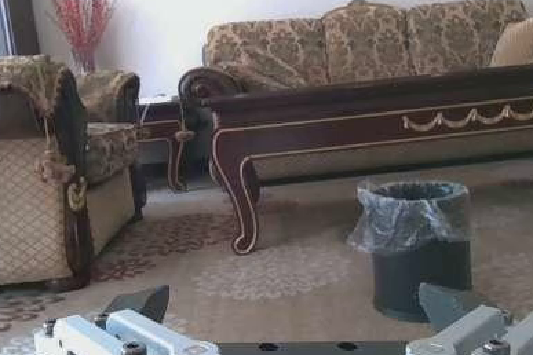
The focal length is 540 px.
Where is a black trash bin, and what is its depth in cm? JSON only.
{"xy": [413, 226], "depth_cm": 110.8}
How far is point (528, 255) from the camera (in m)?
1.46
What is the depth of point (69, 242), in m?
1.51
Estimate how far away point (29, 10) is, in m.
3.54
